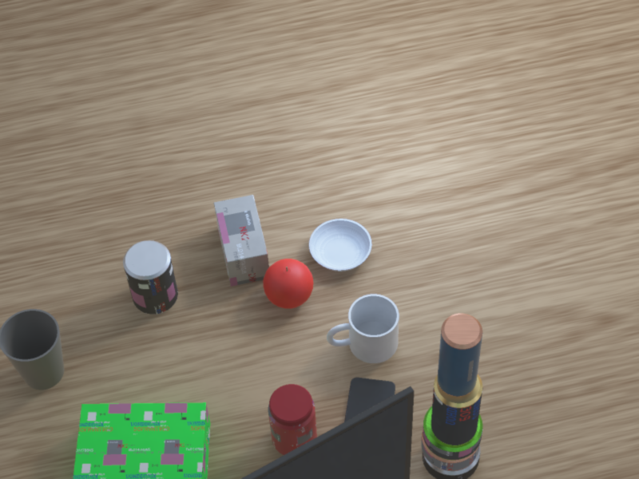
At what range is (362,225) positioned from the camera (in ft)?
7.475

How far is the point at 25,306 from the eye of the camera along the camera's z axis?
220.7 centimetres

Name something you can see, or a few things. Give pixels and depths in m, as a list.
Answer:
- can [459,354]: 1.737 m
- box [241,239]: 2.182 m

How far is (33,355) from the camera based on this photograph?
7.027 feet

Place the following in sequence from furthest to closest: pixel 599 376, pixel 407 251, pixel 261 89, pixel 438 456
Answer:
1. pixel 261 89
2. pixel 407 251
3. pixel 599 376
4. pixel 438 456

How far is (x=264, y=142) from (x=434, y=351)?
1.672ft

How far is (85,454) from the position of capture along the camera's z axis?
1976 mm

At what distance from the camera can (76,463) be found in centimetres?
196.9

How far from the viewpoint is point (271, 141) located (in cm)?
238.8

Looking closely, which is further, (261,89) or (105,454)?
(261,89)

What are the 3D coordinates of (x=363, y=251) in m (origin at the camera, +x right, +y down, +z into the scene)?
(0.071, 0.020, 2.237)

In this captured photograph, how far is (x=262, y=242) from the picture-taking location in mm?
2178

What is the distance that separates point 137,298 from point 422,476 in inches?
20.87

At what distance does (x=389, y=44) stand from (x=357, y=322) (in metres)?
0.616

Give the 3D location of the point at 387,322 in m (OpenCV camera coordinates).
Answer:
(0.108, 0.131, 2.150)

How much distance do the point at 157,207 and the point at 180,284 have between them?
0.163m

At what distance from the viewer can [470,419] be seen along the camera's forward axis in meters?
1.866

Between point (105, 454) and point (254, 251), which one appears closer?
point (105, 454)
